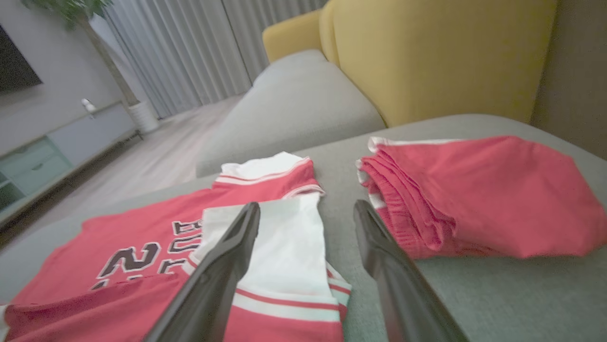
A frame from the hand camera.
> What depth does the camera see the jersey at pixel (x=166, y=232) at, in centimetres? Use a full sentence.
Along the camera's viewing axis, the jersey at pixel (x=166, y=232) is 31.1 cm out.
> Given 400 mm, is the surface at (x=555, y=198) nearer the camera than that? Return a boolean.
true
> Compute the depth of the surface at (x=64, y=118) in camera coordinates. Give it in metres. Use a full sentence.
Measured from the camera, the surface at (x=64, y=118) is 2.299 m away.
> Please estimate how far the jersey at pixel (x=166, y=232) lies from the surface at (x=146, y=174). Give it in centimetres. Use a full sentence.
The real-world distance between the jersey at pixel (x=166, y=232) and the surface at (x=146, y=174) is approximately 177.3 cm.
